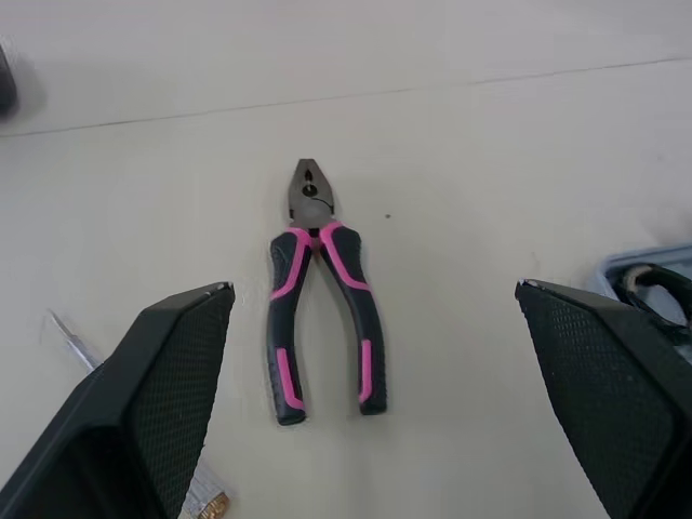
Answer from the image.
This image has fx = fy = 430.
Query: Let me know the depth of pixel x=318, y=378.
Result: Pixel x=318, y=378 lies at roughly 202 millimetres from the camera.
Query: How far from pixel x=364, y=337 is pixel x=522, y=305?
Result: The straight-line distance between pixel x=522, y=305 and pixel x=364, y=337 is 108 millimetres.
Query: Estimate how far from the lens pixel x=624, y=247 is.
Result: The distance between the lens and pixel x=624, y=247 is 248 millimetres.
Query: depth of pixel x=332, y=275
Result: The range from the camera to pixel x=332, y=275 is 231 millimetres.
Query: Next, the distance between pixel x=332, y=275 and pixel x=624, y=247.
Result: A string stretched from pixel x=332, y=275 to pixel x=624, y=247 would measure 173 millimetres.
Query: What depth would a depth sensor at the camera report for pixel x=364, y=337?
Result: Pixel x=364, y=337 is at a depth of 201 millimetres.
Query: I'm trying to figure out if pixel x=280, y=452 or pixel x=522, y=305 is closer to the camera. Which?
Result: Comparing pixel x=280, y=452 and pixel x=522, y=305, the smaller distance from the camera belongs to pixel x=522, y=305.
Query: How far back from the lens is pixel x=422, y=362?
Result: Pixel x=422, y=362 sits 206 millimetres from the camera.
